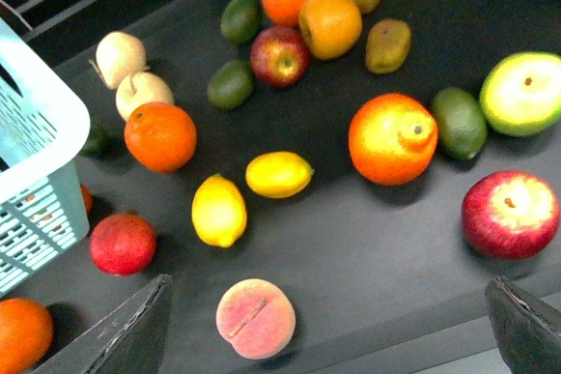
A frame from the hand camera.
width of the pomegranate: 7.6 cm
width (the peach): 8.1 cm
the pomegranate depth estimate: 45.4 cm
